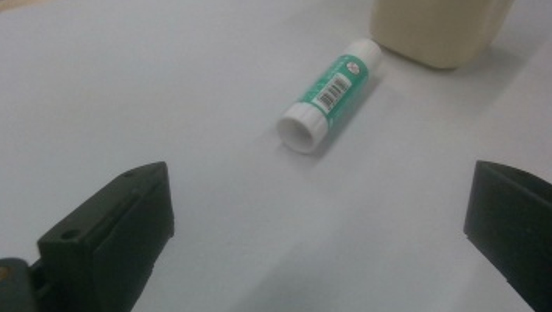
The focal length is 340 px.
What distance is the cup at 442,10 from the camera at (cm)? 20.6
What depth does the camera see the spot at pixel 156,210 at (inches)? 3.3
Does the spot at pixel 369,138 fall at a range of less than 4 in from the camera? No
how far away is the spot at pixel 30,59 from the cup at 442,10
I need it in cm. 30.3
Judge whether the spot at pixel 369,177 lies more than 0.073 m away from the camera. Yes
